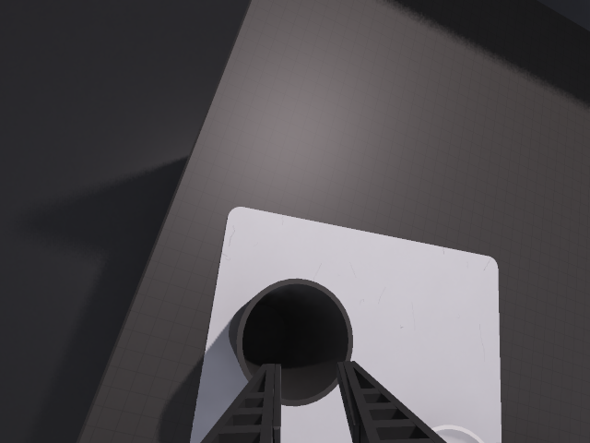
estimated depth of the point at (76, 100):
111 cm
the cup at (294, 338) range from camera:
29 cm
point-to-point distance the point at (333, 353)–the point at (422, 353):
15 cm
range the point at (180, 263) to the cup at (294, 338):
10 cm
the point at (558, 179) vs the point at (333, 353) depth delta:
21 cm
range to the point at (586, 213):
44 cm
